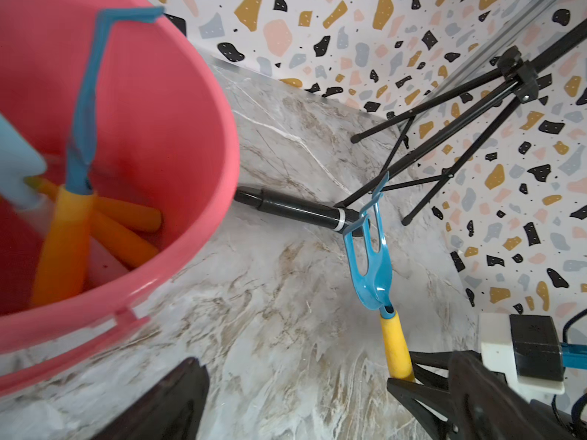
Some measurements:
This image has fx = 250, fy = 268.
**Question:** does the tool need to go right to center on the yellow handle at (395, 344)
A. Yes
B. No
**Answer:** A

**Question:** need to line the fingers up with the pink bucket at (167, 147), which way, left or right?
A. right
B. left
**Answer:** B

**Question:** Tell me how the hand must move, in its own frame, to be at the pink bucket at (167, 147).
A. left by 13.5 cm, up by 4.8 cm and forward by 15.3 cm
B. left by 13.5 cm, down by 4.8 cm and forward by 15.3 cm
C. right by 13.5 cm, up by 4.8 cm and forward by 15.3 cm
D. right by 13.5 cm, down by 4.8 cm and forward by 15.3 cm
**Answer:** A

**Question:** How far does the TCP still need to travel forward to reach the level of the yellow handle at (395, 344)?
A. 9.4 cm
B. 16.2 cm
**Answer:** A

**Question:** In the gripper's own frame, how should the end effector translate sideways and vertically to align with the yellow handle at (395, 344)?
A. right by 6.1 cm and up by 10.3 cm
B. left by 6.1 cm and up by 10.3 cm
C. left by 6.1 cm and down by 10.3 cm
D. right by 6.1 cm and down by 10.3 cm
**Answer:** D

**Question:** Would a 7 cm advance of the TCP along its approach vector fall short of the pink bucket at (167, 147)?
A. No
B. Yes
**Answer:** B

